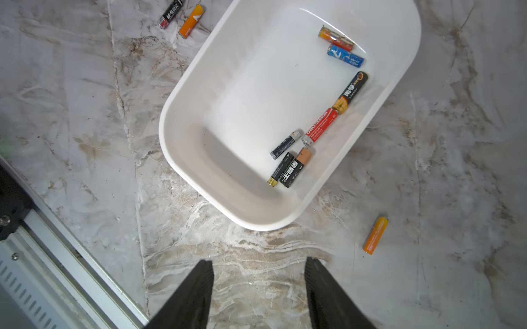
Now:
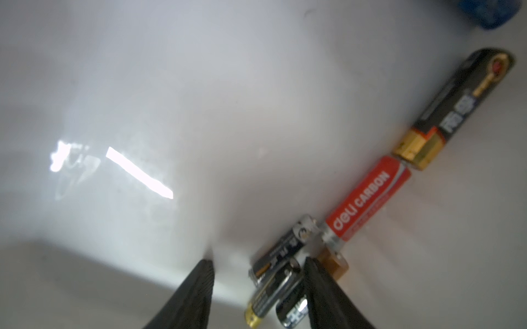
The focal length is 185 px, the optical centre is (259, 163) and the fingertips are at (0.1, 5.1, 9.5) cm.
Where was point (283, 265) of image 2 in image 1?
[286, 153]
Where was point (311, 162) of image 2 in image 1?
[299, 109]
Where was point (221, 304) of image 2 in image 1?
[258, 177]
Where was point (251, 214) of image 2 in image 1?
[274, 129]
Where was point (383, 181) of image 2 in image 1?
[327, 115]
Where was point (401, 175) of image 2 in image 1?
[333, 113]
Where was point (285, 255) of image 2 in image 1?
[287, 147]
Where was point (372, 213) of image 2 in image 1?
[324, 129]
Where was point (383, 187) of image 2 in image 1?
[327, 118]
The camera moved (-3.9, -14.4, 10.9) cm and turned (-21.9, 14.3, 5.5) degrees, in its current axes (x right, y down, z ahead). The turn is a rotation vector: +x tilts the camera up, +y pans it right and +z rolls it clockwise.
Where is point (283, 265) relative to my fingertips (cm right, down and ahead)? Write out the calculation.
Match in image 1: (286, 153)
Lens distortion: small
With the camera's turn undone = (286, 153) rotated by (21.9, -14.3, -5.5) degrees = (235, 76)
Parallax in y = 76 − 265 = -189 px
Pixels from centre = 76 − 163 = -87 px
Depth = (focal length × move down − pixels from centre × move ahead) ÷ parallax = (185 × (-14.4) − (-87) × 10.9) ÷ (-189) = (-2664 − (-948.3)) ÷ (-189) = -1715.7 ÷ (-189) = 9.1 cm
Right of the camera ≈ 1.1 cm
Down from the camera ≈ 4.7 cm
Offset = (right, down, depth) − fingertips = (1.1, 4.7, 9.1) − (0.1, 5.1, 9.5) = (1.0, -0.4, -0.4) cm
Between the fingers? yes
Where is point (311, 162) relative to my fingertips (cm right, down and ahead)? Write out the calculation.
Match in image 1: (299, 109)
Lens distortion: small, but non-square pixels can throw off triangulation
Depth by eye ≈ 8.3 cm
Right of the camera = (x − centre x) × depth ÷ focal length = (311 − 259) × 8.3 ÷ 185 = 2.3 cm
Down from the camera = (y − centre y) × depth ÷ focal length = (162 − 163) × 8.3 ÷ 185 = 0.0 cm
Offset = (right, down, depth) − fingertips = (2.3, 0.0, 8.3) − (0.1, 5.1, 9.5) = (2.2, -5.1, -1.2) cm
Between the fingers? no
